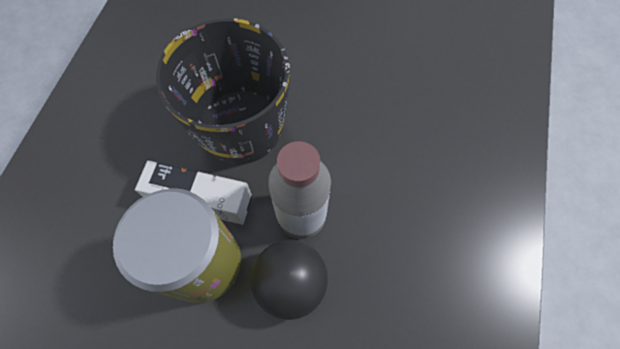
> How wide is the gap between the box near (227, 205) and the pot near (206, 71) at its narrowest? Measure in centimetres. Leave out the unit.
2.3
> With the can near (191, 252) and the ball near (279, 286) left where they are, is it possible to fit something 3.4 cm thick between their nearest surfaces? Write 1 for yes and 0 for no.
0
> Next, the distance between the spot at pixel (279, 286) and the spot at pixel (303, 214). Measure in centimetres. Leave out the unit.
5.9
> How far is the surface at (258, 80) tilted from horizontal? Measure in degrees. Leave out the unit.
81
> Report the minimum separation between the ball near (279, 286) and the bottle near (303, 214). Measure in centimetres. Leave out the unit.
1.0
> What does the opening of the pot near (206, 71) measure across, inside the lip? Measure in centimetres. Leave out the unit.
10.8
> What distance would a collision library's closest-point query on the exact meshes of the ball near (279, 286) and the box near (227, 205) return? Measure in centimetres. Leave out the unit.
4.1
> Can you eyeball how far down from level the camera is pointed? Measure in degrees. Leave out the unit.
68
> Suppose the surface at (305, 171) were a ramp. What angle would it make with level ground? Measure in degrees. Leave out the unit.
0
